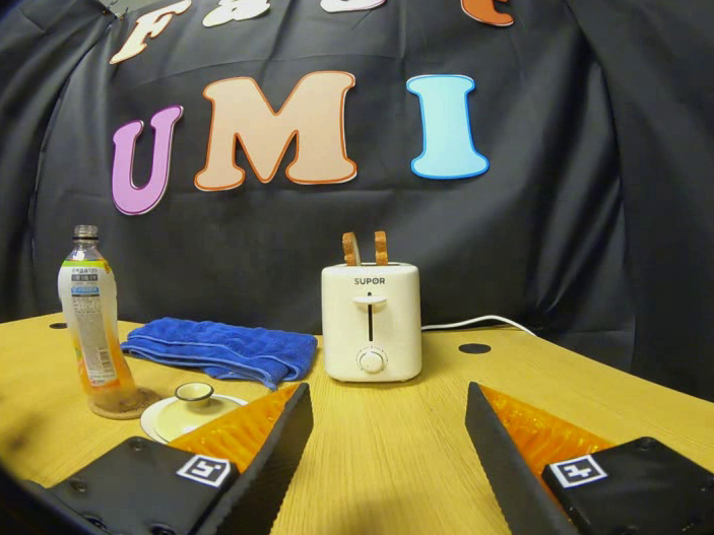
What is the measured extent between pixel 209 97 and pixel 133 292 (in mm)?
617

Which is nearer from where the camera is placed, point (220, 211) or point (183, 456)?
point (183, 456)

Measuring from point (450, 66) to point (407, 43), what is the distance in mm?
137

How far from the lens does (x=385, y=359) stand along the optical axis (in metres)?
0.396

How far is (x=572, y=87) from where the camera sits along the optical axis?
0.565 metres

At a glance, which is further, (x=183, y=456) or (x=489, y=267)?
(x=489, y=267)

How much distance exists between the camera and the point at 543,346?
0.498m

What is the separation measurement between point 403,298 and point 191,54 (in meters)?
0.973

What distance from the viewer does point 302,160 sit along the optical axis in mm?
681

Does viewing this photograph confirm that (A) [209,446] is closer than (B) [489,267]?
Yes

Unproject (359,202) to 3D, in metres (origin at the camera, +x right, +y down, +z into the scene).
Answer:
(0.003, -0.159, 0.692)

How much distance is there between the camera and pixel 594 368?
35.8 centimetres

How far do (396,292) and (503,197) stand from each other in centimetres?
40.4

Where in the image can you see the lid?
[193, 392]

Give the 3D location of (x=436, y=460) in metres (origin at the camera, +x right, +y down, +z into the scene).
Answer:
(0.061, 0.187, 0.226)

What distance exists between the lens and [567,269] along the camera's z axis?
2.037 feet

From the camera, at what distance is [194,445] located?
0.088 metres

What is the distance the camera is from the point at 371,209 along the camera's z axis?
694 millimetres
